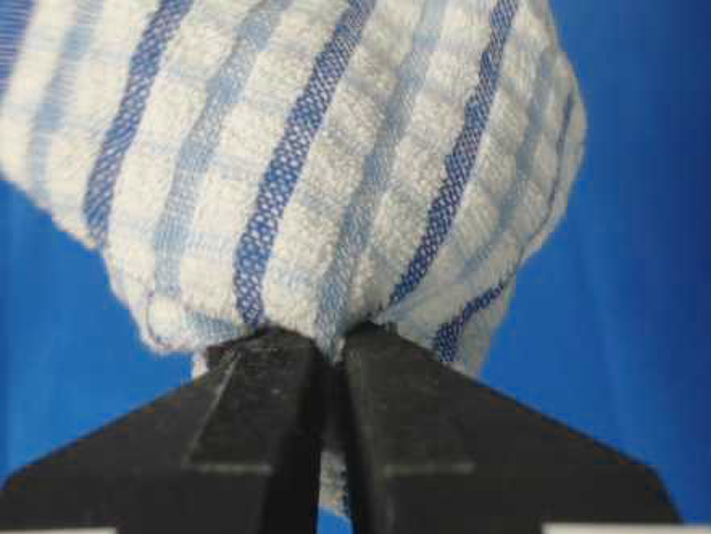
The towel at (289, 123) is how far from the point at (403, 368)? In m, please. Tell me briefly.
Just about 0.035 metres.
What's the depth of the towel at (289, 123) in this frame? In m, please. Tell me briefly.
About 0.133 metres.
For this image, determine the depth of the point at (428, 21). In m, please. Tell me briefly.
Looks like 0.147 metres.
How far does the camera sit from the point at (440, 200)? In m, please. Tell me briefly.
The point at (440, 200) sits about 0.141 metres away.
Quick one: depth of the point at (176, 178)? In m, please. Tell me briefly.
Its depth is about 0.135 metres.
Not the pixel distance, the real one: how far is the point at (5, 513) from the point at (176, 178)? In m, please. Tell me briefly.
I get 0.065 metres.
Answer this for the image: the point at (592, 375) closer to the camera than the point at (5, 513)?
no
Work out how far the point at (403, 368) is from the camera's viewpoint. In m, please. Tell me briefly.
Roughly 0.121 metres.
